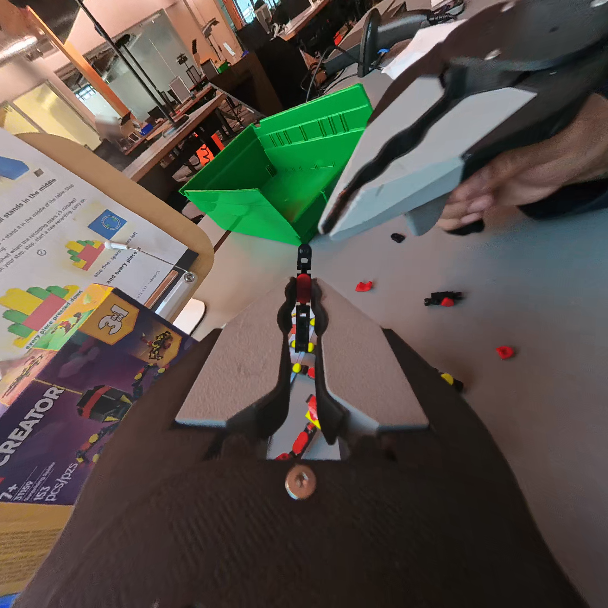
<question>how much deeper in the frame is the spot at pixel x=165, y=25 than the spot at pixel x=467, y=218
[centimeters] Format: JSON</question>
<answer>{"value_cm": 478.6}</answer>
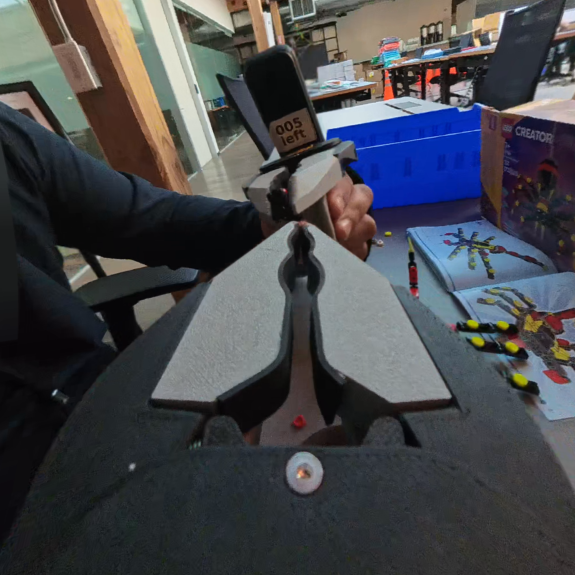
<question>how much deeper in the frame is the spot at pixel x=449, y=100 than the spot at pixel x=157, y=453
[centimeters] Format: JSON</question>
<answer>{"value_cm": 395.4}</answer>
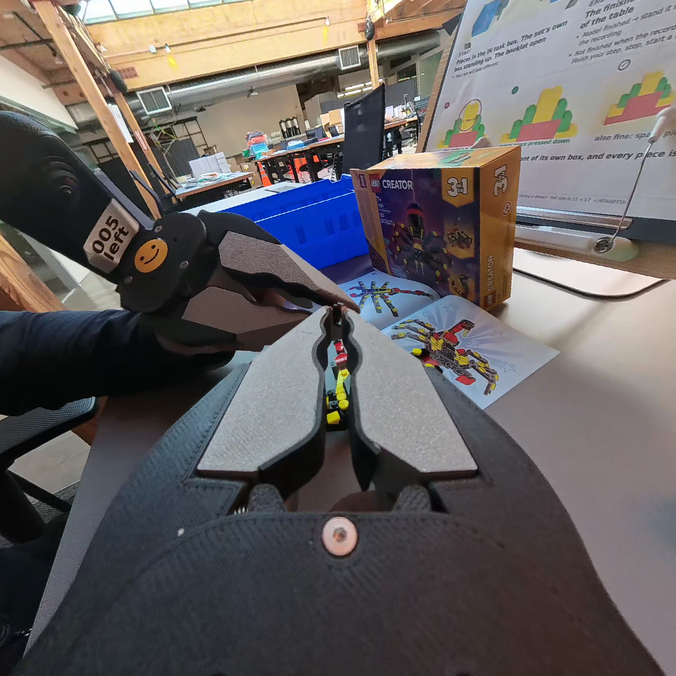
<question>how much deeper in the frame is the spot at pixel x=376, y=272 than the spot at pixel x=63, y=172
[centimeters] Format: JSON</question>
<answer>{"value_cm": 29.0}</answer>
